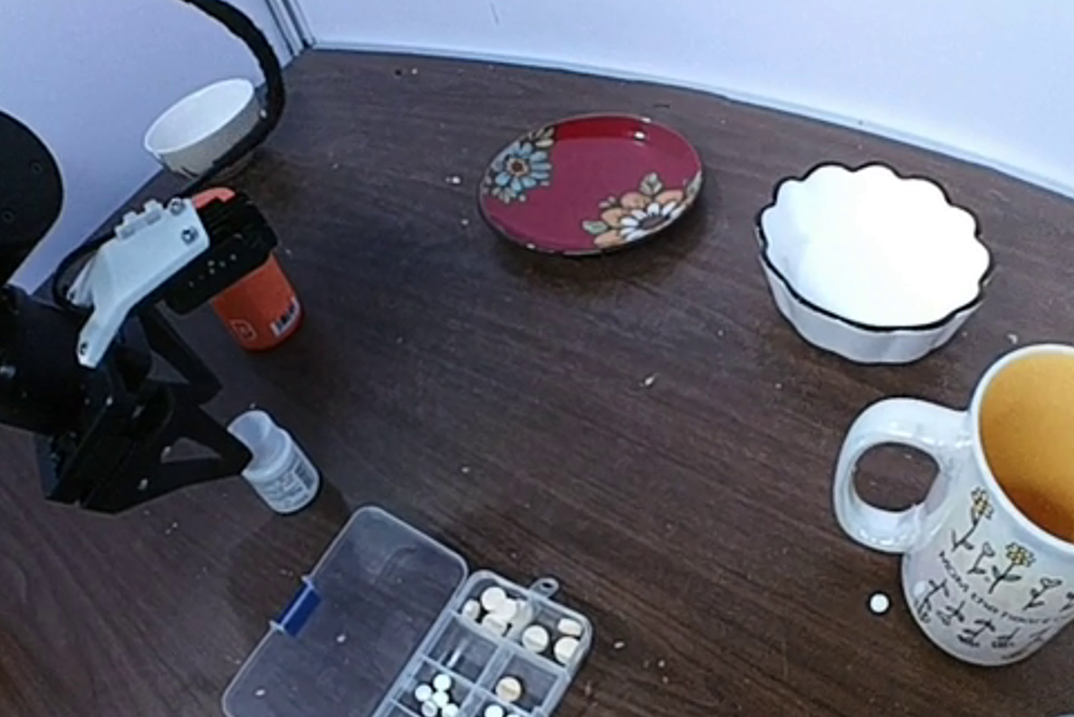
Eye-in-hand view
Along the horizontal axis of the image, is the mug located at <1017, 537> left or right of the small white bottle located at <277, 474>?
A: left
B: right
B
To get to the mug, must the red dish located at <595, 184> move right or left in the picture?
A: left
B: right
B
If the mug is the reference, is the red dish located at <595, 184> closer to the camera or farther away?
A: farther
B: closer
A
